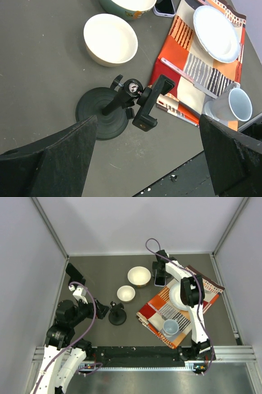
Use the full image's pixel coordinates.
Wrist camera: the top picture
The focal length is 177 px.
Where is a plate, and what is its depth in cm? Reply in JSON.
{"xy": [216, 26], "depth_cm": 61.1}
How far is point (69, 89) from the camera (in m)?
0.36
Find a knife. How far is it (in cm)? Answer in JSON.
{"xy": [189, 77], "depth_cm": 50.7}
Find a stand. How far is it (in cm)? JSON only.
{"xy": [118, 103], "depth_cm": 27.0}
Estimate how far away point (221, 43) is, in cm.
60.3
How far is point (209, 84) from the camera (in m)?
0.54
